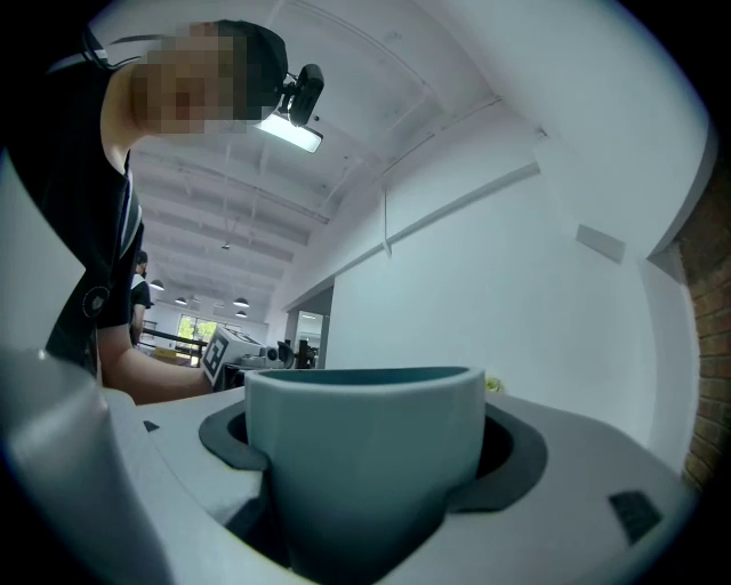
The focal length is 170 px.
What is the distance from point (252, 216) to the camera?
8.261ft

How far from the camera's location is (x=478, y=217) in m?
0.86

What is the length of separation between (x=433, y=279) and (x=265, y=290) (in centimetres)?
464.3

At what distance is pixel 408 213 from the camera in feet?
4.09

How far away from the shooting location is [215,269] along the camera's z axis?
140.84 inches

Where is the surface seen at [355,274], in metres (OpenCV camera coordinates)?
(-0.120, -0.216, 1.719)

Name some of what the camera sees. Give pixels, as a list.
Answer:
- cup (363, 456)

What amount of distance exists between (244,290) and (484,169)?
17.450 ft

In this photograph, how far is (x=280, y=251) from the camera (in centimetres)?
347.7

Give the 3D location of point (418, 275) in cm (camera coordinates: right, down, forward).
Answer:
(34.2, -13.6, 112.4)

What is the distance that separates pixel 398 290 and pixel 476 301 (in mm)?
561

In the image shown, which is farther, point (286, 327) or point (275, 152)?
point (286, 327)

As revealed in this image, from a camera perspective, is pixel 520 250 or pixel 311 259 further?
pixel 311 259

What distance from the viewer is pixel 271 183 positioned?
2001 millimetres

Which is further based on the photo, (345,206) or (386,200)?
(345,206)

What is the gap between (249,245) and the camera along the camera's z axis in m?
3.08

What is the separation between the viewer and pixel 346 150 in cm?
164.3

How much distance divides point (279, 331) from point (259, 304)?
1471 millimetres
